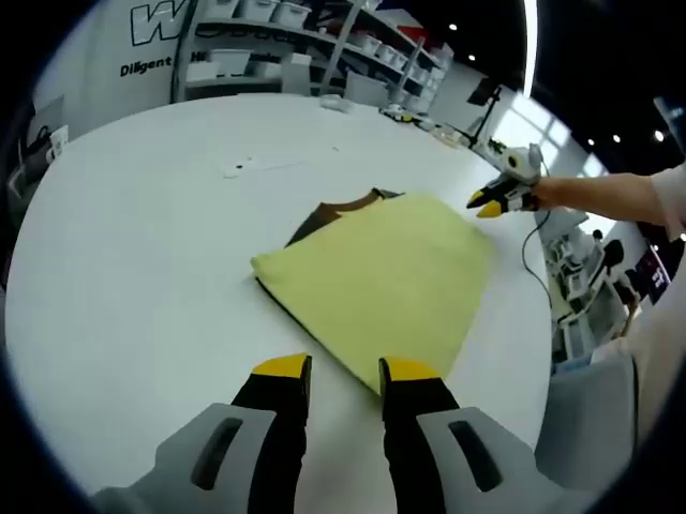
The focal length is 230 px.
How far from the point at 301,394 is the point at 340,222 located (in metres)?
0.22

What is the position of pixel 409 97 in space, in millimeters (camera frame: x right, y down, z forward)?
(1190, -3024, 3450)

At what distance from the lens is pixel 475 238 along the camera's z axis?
38.1cm

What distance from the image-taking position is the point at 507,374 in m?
0.20

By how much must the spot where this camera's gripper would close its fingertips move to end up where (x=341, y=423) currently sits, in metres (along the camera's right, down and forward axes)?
(-0.002, 0.071, 0.008)

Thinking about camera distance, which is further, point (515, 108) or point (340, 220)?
point (515, 108)

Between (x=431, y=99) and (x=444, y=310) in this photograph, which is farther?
(x=431, y=99)

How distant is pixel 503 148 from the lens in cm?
291.4

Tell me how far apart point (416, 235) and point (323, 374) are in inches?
9.20

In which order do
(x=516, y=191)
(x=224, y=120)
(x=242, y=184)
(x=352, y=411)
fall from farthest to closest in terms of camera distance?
(x=224, y=120) → (x=516, y=191) → (x=242, y=184) → (x=352, y=411)

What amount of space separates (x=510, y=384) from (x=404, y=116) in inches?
47.58

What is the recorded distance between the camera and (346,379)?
0.16 meters

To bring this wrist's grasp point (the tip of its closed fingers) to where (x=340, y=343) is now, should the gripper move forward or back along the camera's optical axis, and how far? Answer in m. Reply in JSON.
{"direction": "forward", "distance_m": 0.046}

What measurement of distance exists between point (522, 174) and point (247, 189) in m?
0.47

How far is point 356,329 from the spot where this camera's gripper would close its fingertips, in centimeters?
6.3

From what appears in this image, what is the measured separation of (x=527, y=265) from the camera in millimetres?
435

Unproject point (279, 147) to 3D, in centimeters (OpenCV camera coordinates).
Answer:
(-13.1, -20.9, 38.7)

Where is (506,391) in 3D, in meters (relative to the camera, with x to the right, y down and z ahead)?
(0.190, 0.161, 0.186)

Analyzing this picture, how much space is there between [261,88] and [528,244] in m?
2.38

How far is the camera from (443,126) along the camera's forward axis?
148.1 cm

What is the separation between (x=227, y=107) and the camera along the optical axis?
509 millimetres

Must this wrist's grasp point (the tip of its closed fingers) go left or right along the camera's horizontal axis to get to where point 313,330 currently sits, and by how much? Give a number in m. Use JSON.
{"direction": "left", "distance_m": 0.024}

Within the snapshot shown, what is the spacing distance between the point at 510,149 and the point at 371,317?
1.345 feet

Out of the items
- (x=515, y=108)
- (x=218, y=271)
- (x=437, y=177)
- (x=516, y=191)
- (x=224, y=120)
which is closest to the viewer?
(x=218, y=271)

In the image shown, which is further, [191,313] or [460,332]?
[460,332]

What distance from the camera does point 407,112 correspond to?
44.03 inches

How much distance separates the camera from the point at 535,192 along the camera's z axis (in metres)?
0.32
